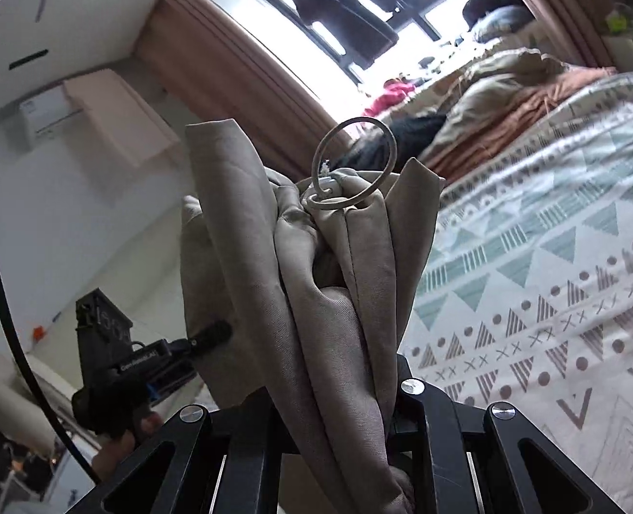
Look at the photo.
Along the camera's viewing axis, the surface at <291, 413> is 8.1 centimetres out.
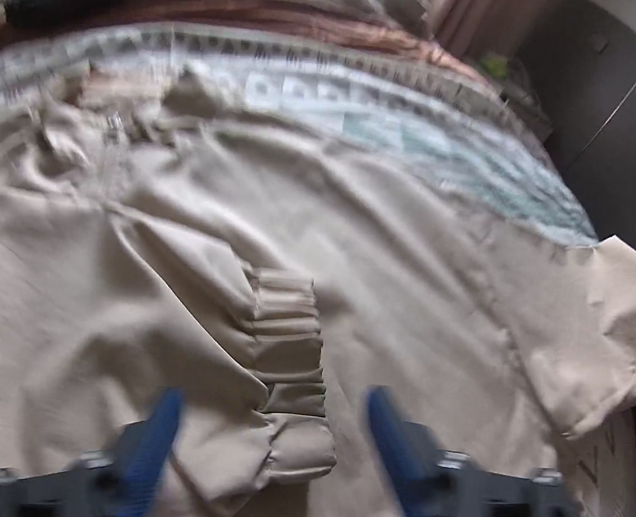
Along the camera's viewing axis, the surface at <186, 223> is 20.6 centimetres out.
